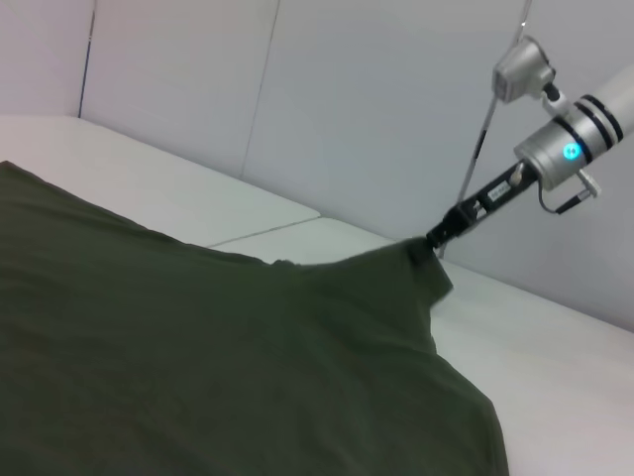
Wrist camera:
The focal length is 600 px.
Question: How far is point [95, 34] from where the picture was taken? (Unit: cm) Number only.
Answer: 111.3

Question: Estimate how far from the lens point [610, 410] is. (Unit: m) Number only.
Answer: 0.554

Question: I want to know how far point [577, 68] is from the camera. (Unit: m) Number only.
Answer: 0.775

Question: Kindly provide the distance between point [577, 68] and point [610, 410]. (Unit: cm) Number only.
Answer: 43.8

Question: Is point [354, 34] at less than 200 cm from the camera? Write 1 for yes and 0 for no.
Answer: 1

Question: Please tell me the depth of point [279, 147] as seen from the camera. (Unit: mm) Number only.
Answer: 992

